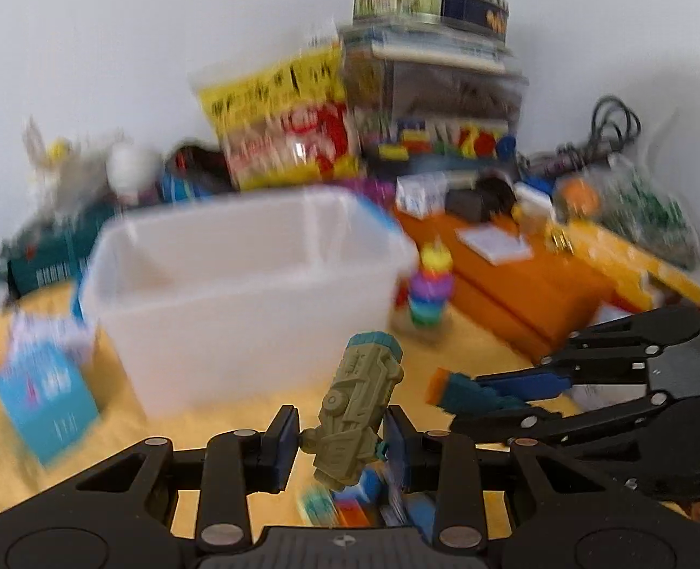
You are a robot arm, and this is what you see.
The difference in camera distance, point (179, 128) minus the light blue box located at (46, 400), is 39.9 centimetres.
The difference in camera distance, point (185, 194) minus the white plastic bin located at (244, 292), is 29.0 centimetres.
The difference in camera distance, point (180, 369) minus the olive-green toy vehicle located at (360, 416), is 16.8 centimetres.
From the camera's viewpoint, the farther of point (238, 514) and point (1, 430) is point (1, 430).
